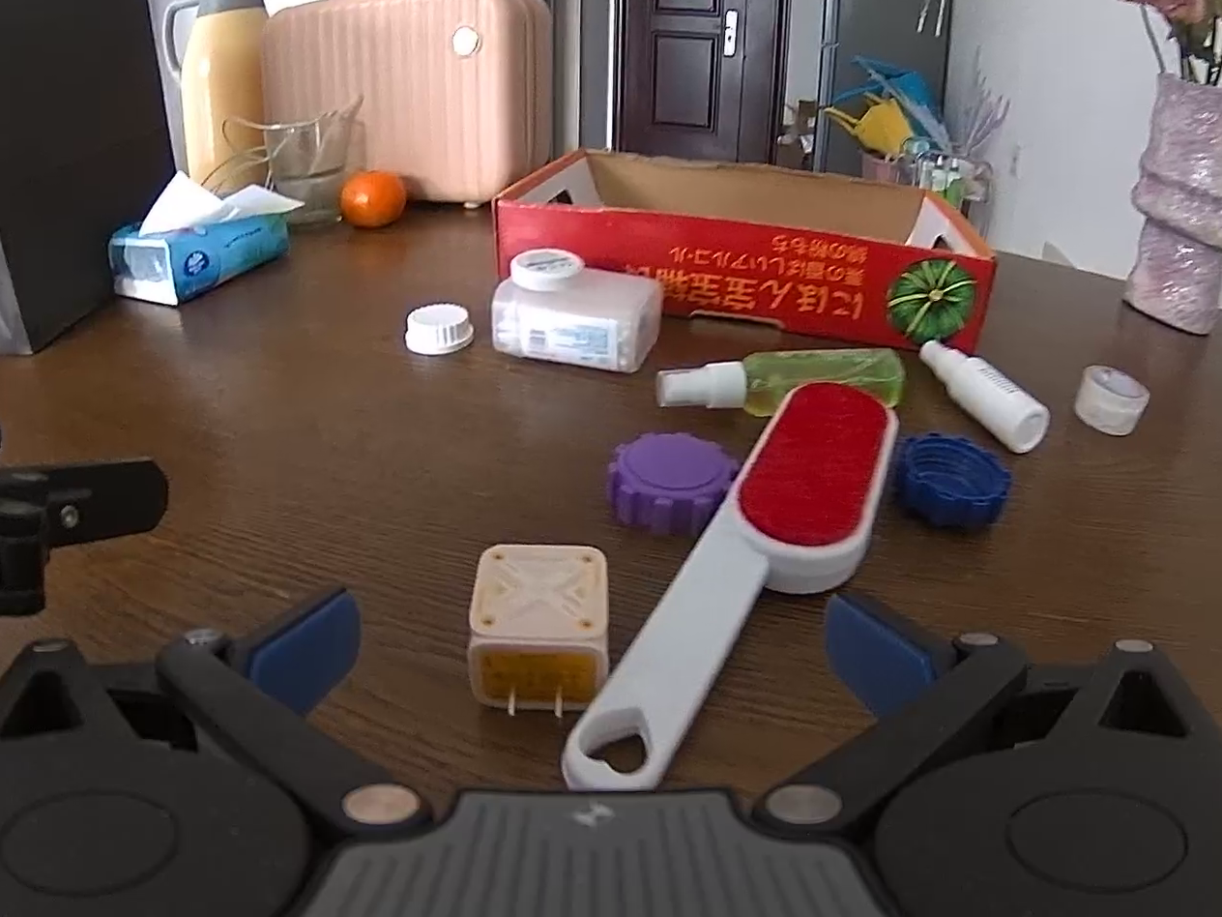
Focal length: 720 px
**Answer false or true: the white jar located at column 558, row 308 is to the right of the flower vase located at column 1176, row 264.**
False.

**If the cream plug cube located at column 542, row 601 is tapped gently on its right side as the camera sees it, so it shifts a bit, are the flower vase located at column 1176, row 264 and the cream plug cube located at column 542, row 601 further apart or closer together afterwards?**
Further apart.

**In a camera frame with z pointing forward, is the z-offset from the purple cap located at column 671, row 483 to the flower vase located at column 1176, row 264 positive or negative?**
Positive.

